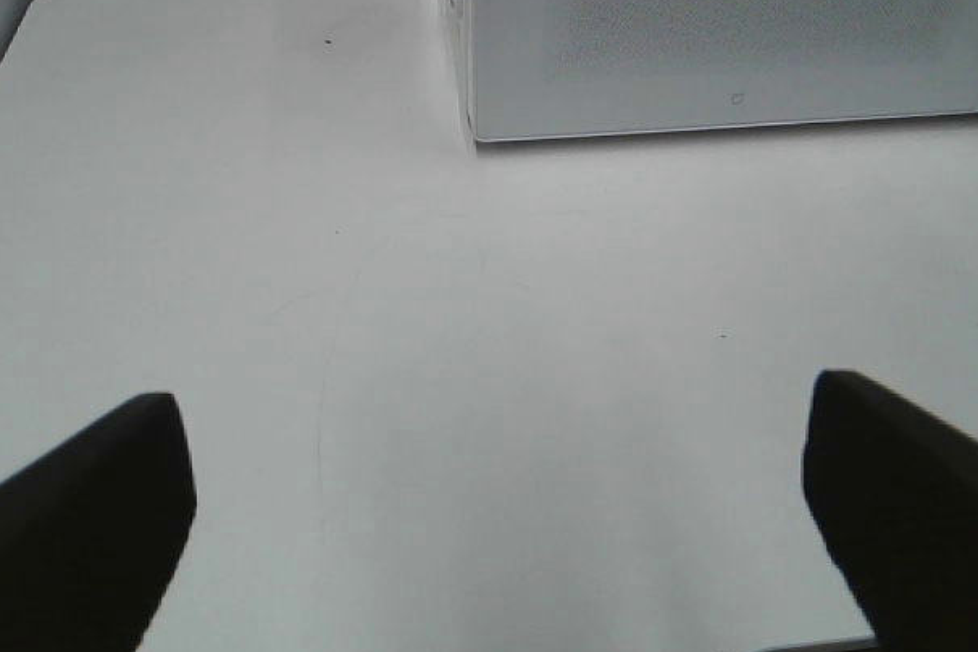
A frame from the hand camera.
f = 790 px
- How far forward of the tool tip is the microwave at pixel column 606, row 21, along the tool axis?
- The microwave: 37.8 cm.
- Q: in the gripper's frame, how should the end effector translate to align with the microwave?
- 6.6 cm to the right and 4.0 cm up in the gripper frame.
